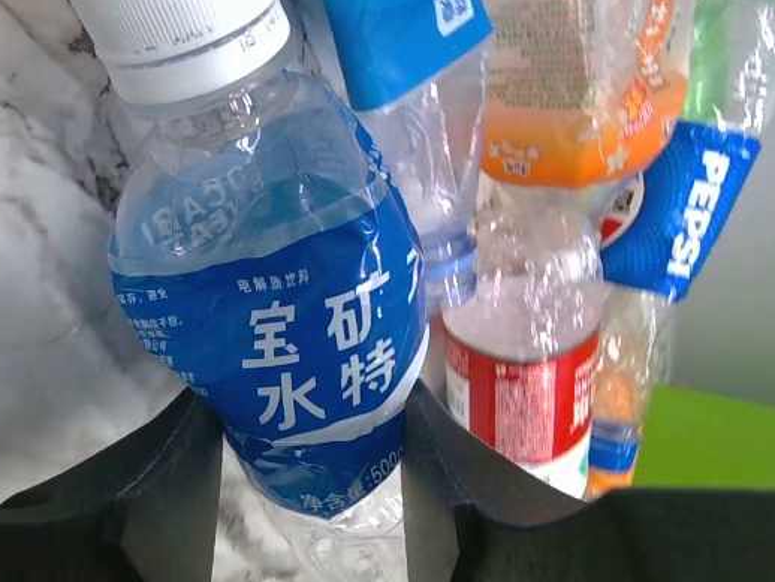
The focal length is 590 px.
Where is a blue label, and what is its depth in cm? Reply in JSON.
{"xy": [696, 180], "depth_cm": 25.1}
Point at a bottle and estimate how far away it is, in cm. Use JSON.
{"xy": [267, 261], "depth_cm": 9.6}
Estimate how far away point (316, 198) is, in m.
0.096
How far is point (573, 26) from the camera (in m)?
0.179
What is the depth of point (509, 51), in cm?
19.2
